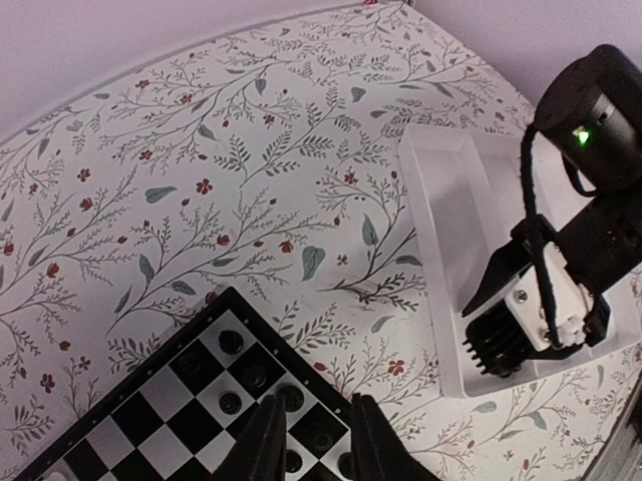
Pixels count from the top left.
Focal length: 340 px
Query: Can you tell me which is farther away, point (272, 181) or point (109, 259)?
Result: Point (272, 181)
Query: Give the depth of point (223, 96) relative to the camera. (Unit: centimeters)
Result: Around 36.8 cm
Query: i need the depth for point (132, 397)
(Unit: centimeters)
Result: Around 21.0 cm
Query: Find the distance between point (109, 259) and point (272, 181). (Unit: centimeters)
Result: Around 17.0 cm
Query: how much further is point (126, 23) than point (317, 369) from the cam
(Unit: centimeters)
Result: Around 8.8 cm
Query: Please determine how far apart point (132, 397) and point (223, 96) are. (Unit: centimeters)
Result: Around 32.5 cm
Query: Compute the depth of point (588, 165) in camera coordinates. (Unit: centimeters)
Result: Around 14.4 cm
